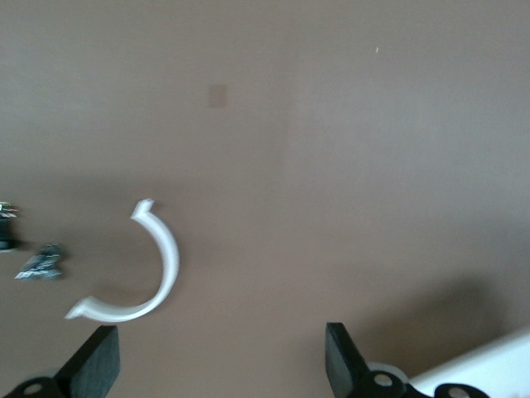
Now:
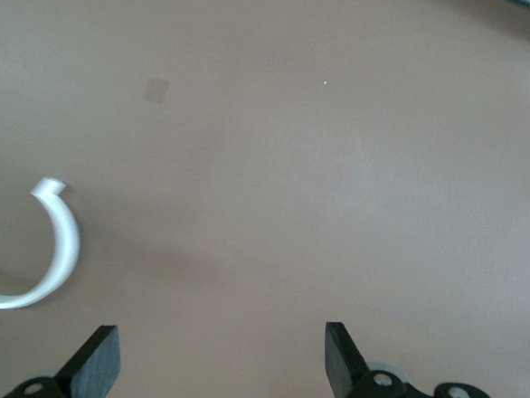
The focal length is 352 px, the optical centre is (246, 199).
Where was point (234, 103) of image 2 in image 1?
[293, 91]
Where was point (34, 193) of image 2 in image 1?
[132, 216]
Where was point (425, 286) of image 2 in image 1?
[509, 226]
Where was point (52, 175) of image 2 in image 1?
[142, 196]
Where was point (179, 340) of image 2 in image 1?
[285, 318]
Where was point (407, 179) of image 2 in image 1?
[475, 127]
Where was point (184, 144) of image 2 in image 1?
[254, 141]
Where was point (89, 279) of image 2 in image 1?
[195, 280]
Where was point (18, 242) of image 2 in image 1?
[127, 261]
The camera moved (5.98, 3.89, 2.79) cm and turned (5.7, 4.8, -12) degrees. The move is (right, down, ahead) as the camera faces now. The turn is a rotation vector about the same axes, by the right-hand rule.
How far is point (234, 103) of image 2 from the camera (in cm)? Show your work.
Same point in image 1: (293, 91)
Lens distortion: small
Without the rotation = (293, 91) rotated by (-5.7, -4.8, 12) degrees = (280, 138)
Shift in x = 280 − 234 = 46 px
Pixels from centre = 280 − 246 = 34 px
Depth = (focal length × move right − pixels from centre × move ahead) / shift = (352 × 5.98 − 34 × 2.79) / 46 = (2104.96 − 94.86) / 46 = 2010.1 / 46 = 43.7 cm
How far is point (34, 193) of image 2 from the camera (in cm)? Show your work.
Same point in image 1: (132, 216)
Lens distortion: small
Without the rotation = (132, 216) rotated by (-5.7, -4.8, 12) degrees = (93, 224)
Shift in x = 93 − 34 = 59 px
Pixels from centre = 93 − 246 = -153 px
Depth = (focal length × move right − pixels from centre × move ahead) / shift = (352 × 5.98 − (-153) × 2.79) / 59 = (2104.96 − (-426.87)) / 59 = 2531.83 / 59 = 42.9 cm
